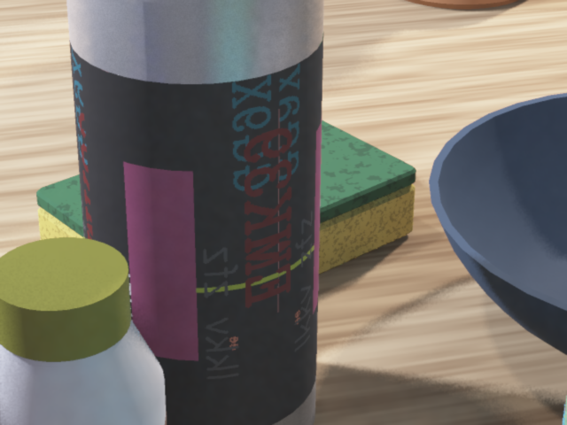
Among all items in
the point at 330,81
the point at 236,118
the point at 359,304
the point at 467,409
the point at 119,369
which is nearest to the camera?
the point at 119,369

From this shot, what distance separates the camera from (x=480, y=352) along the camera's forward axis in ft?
1.473

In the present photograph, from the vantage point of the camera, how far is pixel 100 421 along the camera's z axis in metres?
0.304

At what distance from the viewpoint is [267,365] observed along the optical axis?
1.251ft

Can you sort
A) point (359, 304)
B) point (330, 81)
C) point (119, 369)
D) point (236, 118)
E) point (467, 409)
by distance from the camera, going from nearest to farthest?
point (119, 369)
point (236, 118)
point (467, 409)
point (359, 304)
point (330, 81)

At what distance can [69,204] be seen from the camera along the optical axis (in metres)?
0.476

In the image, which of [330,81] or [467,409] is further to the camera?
[330,81]

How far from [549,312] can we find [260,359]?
3.27 inches

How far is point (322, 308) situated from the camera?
0.470 metres

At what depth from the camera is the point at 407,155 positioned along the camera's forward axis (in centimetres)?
56.7

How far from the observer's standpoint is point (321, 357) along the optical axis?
0.446 metres

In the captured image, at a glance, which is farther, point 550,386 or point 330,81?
point 330,81

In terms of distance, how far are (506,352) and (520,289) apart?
56 millimetres

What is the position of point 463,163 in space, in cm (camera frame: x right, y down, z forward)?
(6.1, -1.7, 47.9)

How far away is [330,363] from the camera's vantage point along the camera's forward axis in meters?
0.443

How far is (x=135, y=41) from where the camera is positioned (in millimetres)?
332

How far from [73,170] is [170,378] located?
194 millimetres

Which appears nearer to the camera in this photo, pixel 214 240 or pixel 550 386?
pixel 214 240

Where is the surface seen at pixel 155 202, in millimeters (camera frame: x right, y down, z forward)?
(-32, -3, 352)

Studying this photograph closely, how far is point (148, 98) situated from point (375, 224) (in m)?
0.173

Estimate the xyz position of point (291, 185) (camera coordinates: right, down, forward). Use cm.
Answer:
(0.2, -0.7, 36.0)

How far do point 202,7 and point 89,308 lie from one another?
0.251 ft

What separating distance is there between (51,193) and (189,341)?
13.0 centimetres
